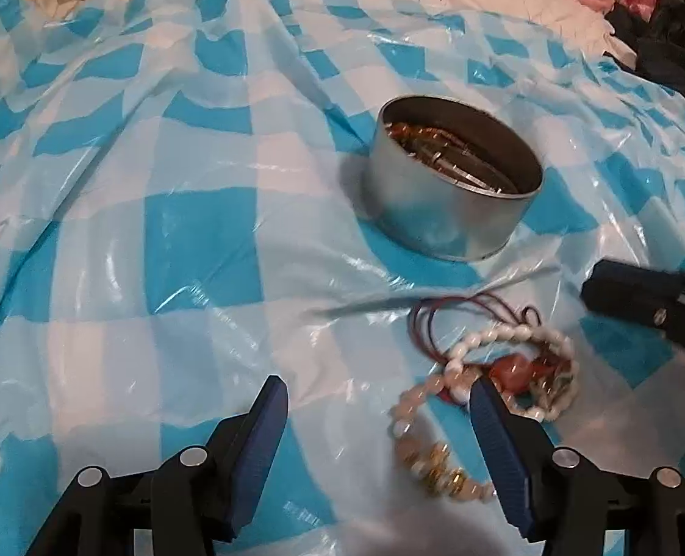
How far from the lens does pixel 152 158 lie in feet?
0.560

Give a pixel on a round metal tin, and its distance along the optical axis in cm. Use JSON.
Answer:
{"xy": [454, 184], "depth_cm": 16.0}

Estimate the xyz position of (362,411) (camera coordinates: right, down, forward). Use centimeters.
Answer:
(0.7, 5.3, 14.4)

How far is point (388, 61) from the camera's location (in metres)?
0.311

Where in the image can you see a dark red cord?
(440, 318)

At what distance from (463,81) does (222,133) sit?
278mm

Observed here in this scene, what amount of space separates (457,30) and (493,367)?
16.09 inches

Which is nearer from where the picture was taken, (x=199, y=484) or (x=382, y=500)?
(x=199, y=484)

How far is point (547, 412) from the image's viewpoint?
0.147 metres

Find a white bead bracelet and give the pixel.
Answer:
[540,338]

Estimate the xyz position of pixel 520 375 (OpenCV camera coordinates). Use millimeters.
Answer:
(78, 43, 149)

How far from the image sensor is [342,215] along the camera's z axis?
18.9 centimetres

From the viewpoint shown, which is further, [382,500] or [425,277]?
[425,277]

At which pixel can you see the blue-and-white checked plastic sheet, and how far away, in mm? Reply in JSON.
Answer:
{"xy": [134, 232], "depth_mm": 160}

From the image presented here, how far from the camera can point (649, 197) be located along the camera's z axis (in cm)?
21.8

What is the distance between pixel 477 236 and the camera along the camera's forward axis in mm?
184

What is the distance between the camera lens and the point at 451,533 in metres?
0.106

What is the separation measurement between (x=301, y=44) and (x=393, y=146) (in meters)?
0.230

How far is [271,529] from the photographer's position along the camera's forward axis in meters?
0.098

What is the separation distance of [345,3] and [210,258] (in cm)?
49.9

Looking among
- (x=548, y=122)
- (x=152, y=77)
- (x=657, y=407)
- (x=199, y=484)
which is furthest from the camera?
(x=548, y=122)
